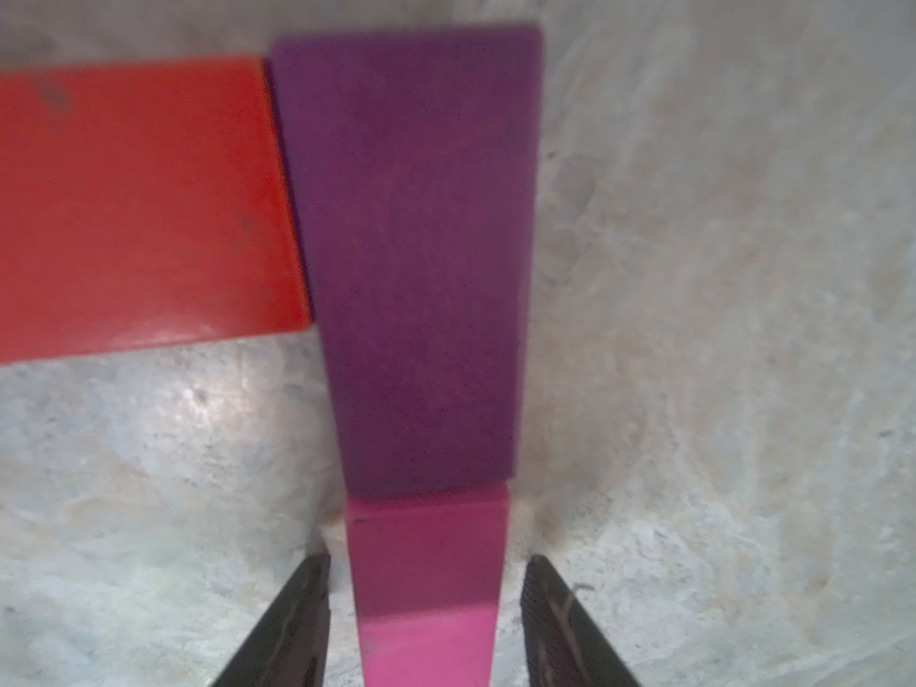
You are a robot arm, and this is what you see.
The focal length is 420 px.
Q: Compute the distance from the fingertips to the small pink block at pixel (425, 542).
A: 0.027m.
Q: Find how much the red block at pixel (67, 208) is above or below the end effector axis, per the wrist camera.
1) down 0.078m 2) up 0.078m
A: 2
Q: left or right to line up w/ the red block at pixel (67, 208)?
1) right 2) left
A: 2
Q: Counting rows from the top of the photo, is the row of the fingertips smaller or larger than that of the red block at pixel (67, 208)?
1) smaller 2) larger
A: 2
